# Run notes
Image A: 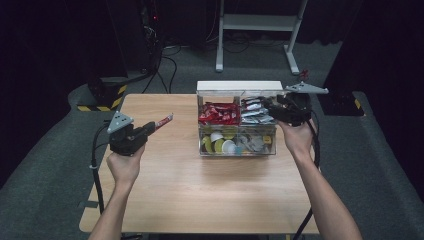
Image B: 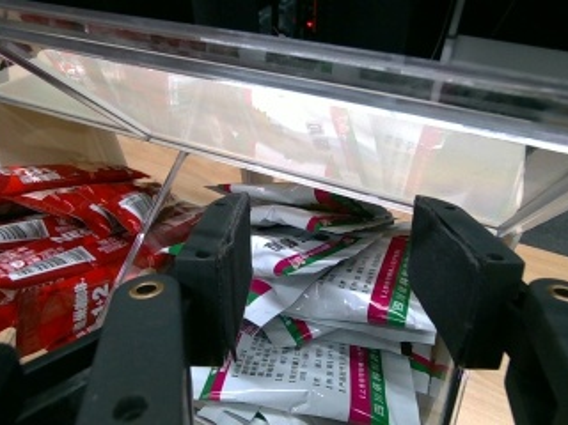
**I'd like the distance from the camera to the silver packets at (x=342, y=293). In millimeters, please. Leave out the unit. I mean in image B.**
145

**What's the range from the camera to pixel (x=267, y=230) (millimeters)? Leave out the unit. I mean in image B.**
170

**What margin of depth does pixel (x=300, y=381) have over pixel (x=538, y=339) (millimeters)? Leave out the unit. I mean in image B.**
75

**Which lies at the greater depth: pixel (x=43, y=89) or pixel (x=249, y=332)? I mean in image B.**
pixel (x=43, y=89)

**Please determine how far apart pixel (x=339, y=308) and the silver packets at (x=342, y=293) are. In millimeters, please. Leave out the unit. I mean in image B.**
6

